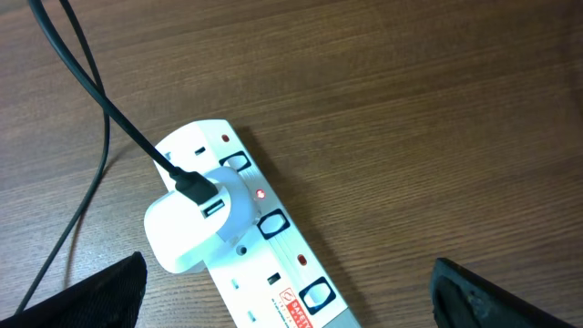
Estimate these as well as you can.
At what distance from the camera does the white plug adapter at 192,229 appear? A rough figure will do. Tell me briefly.
Answer:
Approximately 7 inches.
Is point 191,28 more in the foreground than the socket at 274,265? Return a boolean.
Answer:
False
Point 135,260 and point 465,31: which one is nearer to the camera? Answer in a sentence.
Answer:
Point 135,260 sits closer.
Of point 127,188 and point 384,217, which lies nearer to the camera? Answer in a sentence.
Answer:
That's point 384,217.
What's the spatial distance between the white plug adapter at 192,229 and the socket at 274,265? A rough figure will do. Tell me briefly.
Answer:
approx 2 inches
Camera distance of point 485,121? A rough figure will do. Answer in a sentence.
Answer:
I'd say 9 inches.
